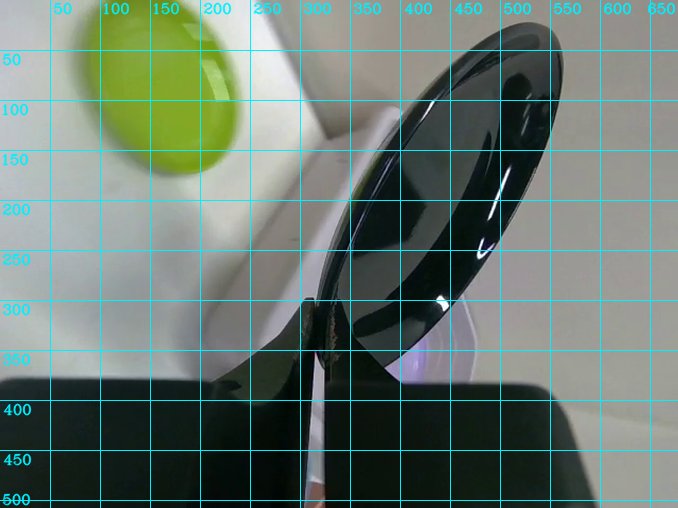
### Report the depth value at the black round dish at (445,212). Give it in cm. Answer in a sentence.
The z-distance from the camera to the black round dish at (445,212) is 19.6 centimetres.

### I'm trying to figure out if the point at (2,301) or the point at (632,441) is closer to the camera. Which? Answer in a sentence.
When the point at (2,301) and the point at (632,441) are compared by distance to the camera, the closer is the point at (2,301).

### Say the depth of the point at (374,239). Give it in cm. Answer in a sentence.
Measured from the camera, the point at (374,239) is 16.3 centimetres away.

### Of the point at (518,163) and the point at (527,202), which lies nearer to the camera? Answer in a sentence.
Between the point at (527,202) and the point at (518,163), the nearer to the camera turns out to be the point at (518,163).

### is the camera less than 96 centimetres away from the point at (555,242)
Yep.

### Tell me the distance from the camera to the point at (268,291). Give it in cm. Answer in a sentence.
The estimated depth of the point at (268,291) from the camera is 36.9 centimetres.

